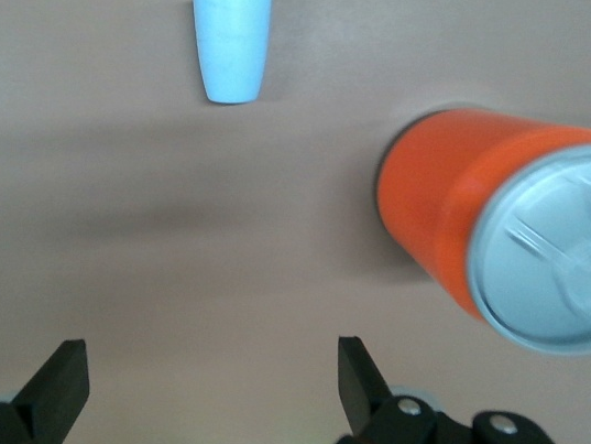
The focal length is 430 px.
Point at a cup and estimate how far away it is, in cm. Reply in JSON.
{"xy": [232, 15], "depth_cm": 38.8}
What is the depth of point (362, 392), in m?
0.117
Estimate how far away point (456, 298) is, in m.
0.353
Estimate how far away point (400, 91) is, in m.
0.477
